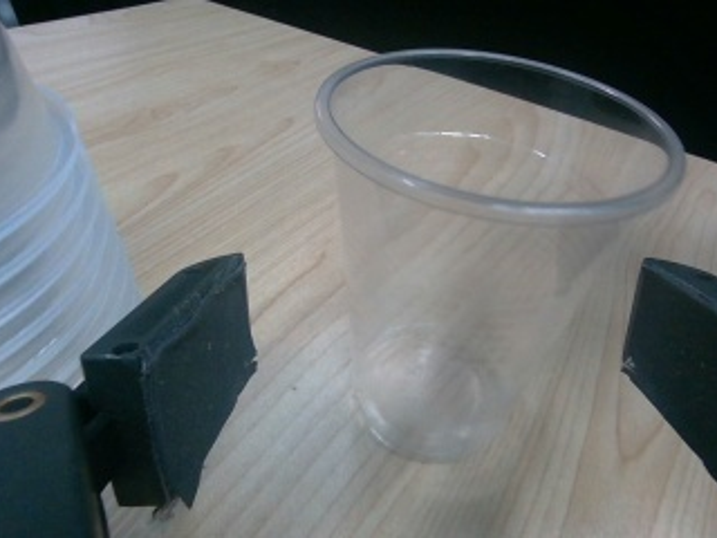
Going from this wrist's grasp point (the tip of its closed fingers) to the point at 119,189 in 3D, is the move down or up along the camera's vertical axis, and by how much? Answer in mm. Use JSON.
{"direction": "up", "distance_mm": 44}

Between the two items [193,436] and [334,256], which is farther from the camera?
[334,256]

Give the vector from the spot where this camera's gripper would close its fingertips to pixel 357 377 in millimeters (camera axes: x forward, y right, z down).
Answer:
(36, -18, 25)

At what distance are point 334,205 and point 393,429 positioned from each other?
0.402ft

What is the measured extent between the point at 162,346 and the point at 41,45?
0.391 m

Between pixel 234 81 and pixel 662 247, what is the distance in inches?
11.02

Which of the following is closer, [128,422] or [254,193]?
[128,422]

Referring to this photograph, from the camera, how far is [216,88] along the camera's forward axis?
324mm

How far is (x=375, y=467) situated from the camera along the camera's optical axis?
136 mm

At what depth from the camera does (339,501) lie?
129mm

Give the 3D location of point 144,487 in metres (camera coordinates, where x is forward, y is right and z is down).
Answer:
(0.070, -0.030, 0.030)

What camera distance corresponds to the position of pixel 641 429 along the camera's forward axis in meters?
0.148

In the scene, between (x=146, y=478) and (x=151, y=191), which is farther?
(x=151, y=191)

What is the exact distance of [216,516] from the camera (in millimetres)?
126

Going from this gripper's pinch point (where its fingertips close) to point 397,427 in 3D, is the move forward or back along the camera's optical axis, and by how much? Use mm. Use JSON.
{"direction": "forward", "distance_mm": 23}

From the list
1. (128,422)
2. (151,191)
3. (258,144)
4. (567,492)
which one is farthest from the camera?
(258,144)

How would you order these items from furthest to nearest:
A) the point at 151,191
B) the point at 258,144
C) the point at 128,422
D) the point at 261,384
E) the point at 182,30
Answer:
the point at 182,30
the point at 258,144
the point at 151,191
the point at 261,384
the point at 128,422

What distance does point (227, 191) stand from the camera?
23.5 cm

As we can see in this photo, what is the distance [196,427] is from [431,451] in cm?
7.9

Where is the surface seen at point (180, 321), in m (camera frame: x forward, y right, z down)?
(0.075, -0.027, 0.008)

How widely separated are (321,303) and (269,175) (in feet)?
0.303

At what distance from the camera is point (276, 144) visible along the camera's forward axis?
0.894ft

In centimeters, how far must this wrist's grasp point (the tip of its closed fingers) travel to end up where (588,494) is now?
7.5

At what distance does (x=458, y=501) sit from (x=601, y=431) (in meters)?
0.053

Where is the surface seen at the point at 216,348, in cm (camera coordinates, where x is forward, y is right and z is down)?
(8.5, -2.4, 1.4)

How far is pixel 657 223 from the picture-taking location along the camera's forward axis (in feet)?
0.772

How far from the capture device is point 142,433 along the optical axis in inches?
2.64
